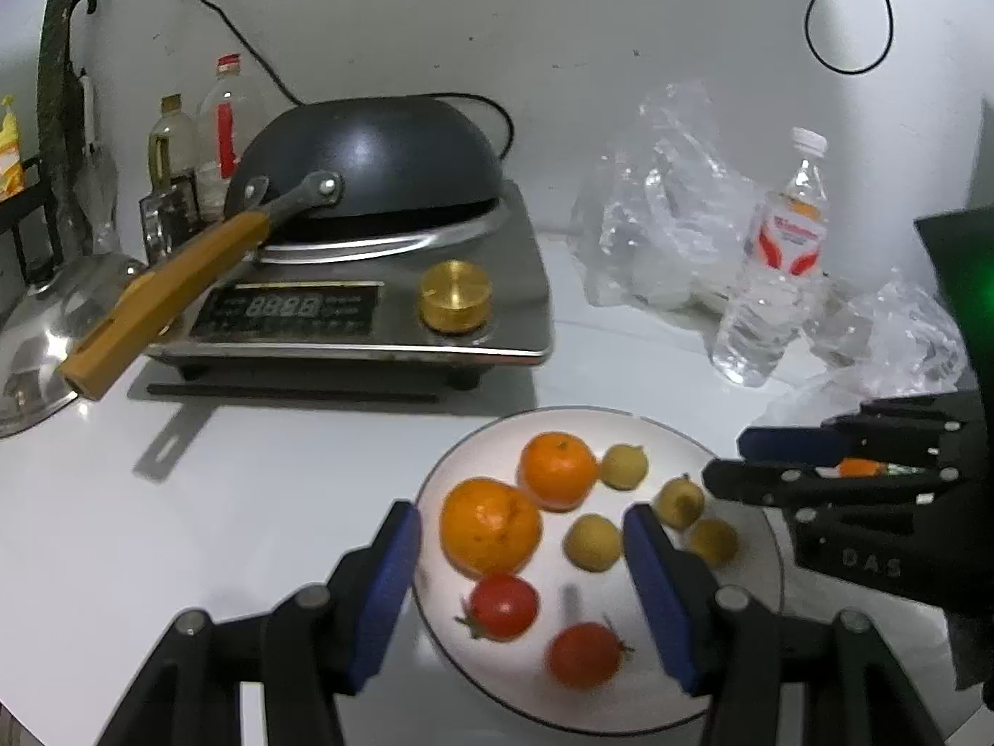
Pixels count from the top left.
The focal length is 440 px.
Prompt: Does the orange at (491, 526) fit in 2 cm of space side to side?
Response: No.

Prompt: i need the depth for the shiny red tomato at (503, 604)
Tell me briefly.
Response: Close to 15.8 cm.

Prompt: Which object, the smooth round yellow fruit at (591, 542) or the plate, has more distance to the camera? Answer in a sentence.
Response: The smooth round yellow fruit is the farther one.

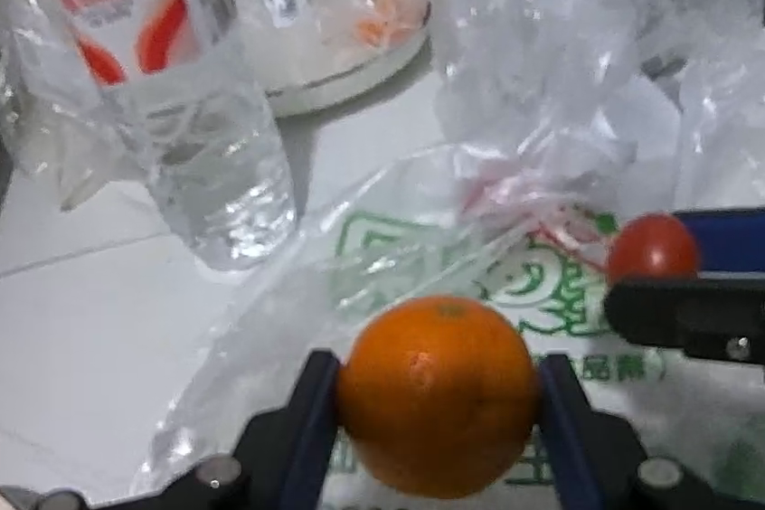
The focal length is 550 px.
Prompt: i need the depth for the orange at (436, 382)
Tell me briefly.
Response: Close to 9.9 cm.

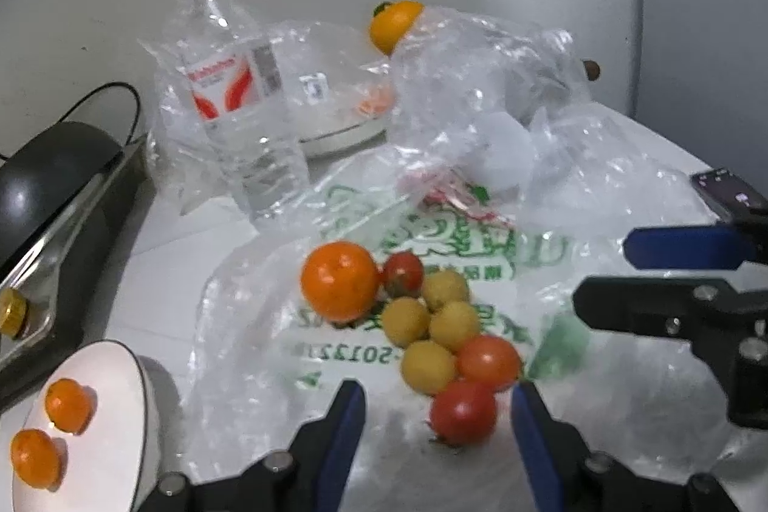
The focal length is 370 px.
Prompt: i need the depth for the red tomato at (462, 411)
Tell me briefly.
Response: Close to 14.3 cm.

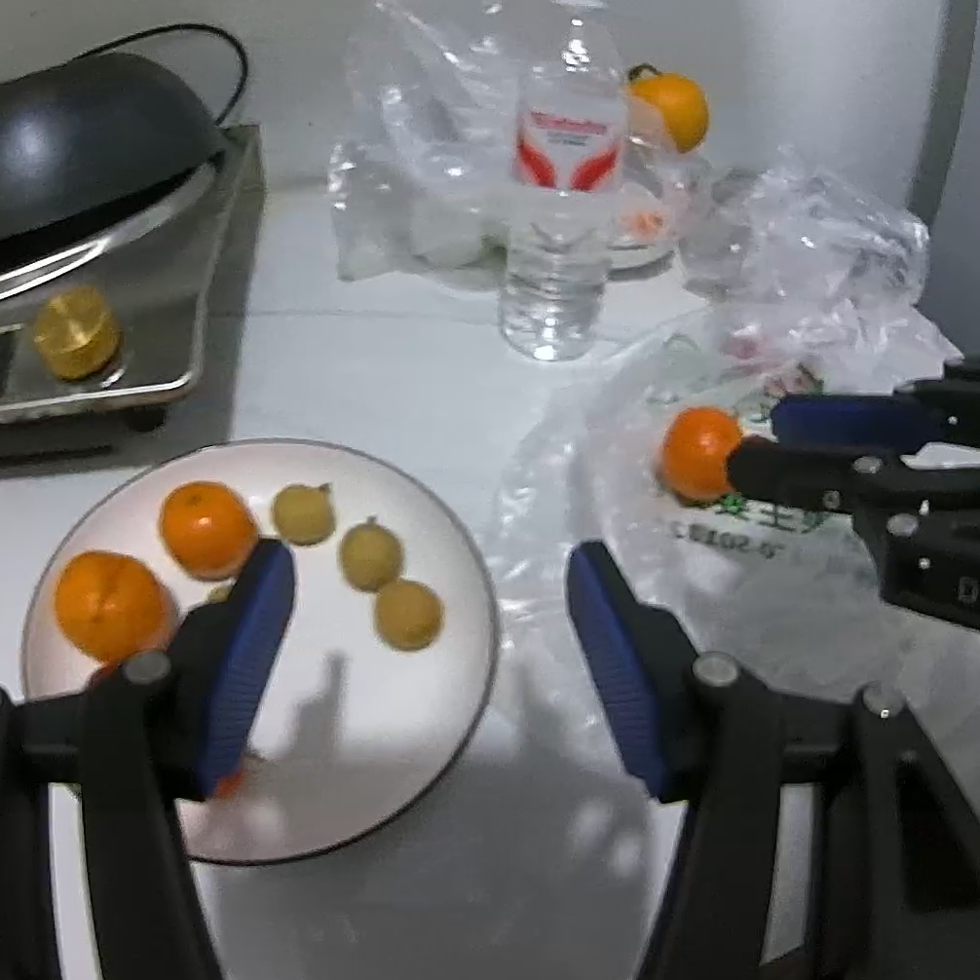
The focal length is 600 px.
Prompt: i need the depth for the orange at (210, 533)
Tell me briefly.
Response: Close to 21.6 cm.

